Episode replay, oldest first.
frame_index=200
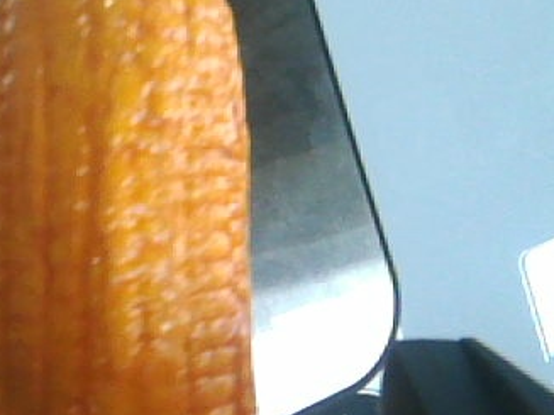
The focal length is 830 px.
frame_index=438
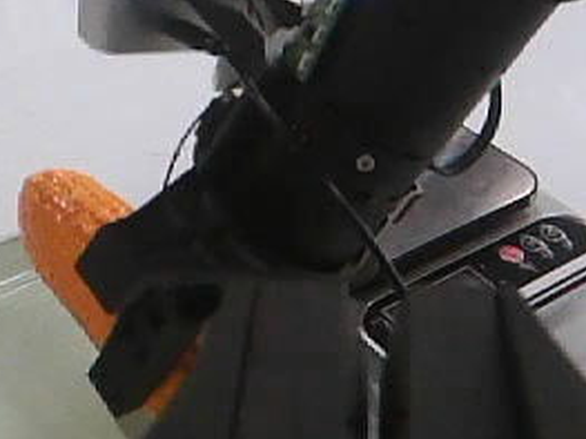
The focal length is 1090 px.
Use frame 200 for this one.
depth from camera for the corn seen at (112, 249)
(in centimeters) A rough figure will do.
11 cm
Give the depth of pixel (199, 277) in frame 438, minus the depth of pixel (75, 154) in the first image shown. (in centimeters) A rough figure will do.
23 cm
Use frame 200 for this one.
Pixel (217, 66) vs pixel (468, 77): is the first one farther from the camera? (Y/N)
N
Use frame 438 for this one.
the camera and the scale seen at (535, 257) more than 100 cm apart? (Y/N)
N
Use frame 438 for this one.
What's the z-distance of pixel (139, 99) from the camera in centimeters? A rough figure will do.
71 cm
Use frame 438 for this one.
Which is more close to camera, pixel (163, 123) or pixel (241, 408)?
pixel (241, 408)
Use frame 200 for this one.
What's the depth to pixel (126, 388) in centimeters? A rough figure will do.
11 cm
